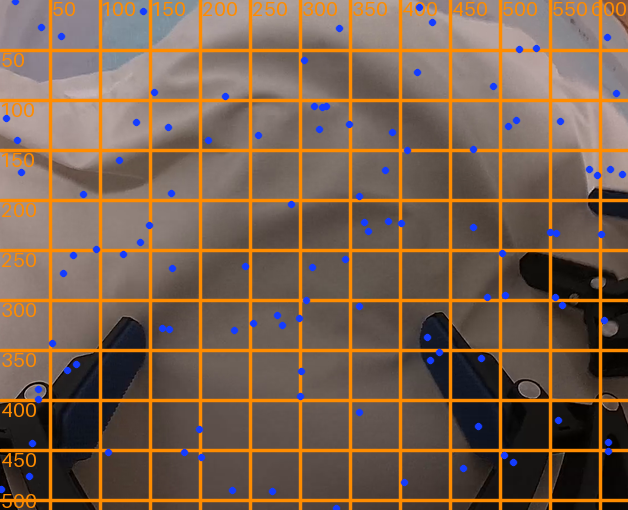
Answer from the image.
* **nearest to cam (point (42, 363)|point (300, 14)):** point (42, 363)
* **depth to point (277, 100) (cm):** 12.1
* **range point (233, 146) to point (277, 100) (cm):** 2.5
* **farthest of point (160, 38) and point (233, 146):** point (160, 38)
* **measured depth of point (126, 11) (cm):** 21.6
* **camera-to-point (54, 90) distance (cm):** 13.2
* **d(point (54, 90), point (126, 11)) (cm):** 15.8
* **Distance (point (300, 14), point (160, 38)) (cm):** 15.6
